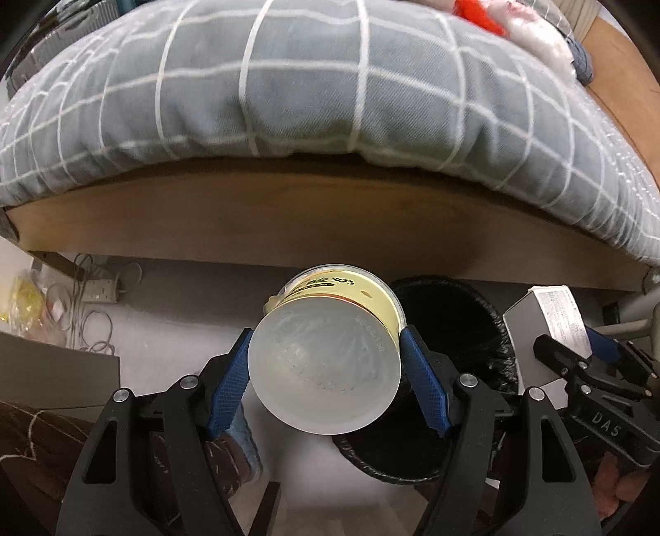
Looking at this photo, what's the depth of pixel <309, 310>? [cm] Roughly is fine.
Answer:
Estimated at 9 centimeters.
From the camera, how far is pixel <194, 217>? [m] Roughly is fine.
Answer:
Approximately 0.20 meters.
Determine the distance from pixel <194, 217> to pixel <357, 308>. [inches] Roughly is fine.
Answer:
roughly 7 inches
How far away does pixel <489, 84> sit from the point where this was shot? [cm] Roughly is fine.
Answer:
Pixel <489, 84> sits about 8 centimeters away.
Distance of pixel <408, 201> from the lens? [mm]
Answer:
I'd estimate 176 millimeters.
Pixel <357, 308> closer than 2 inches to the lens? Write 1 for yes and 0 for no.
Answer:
0
